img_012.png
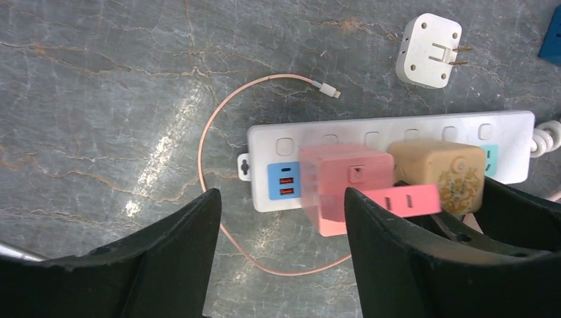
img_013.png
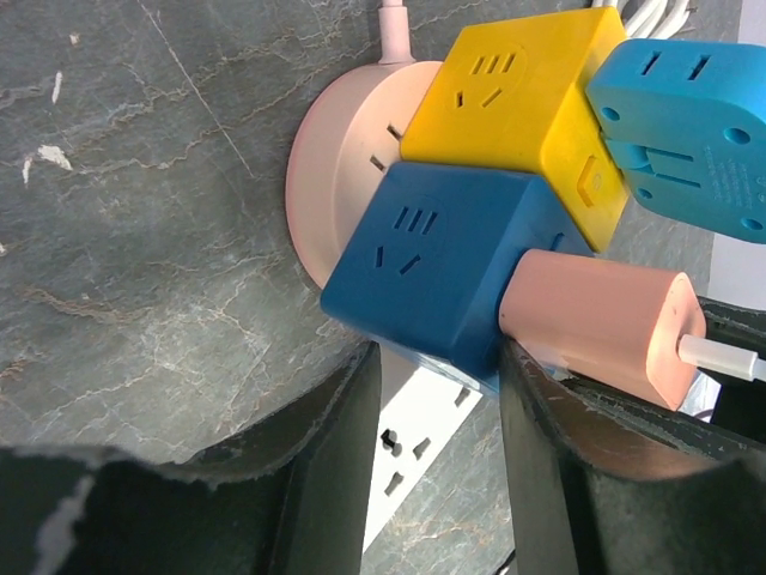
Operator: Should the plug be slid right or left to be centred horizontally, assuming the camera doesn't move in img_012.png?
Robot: left
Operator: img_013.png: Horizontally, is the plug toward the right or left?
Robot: right
